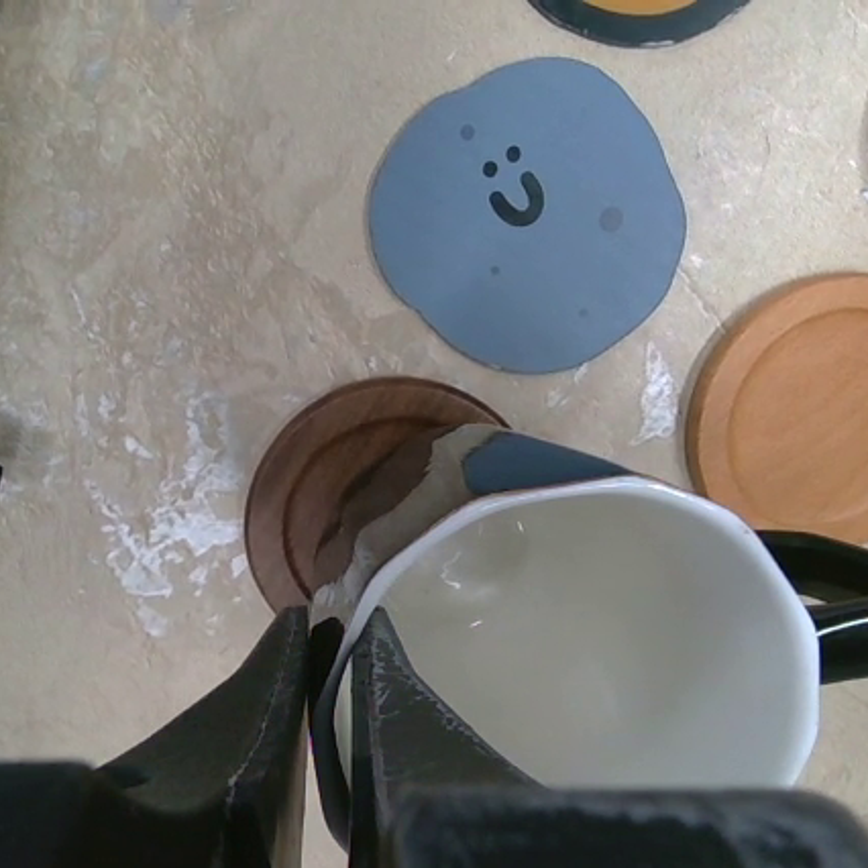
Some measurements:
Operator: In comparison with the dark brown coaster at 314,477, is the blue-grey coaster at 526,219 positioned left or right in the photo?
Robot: Right.
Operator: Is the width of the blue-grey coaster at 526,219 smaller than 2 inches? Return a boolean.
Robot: False
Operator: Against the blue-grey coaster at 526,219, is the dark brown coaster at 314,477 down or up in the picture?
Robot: Down.
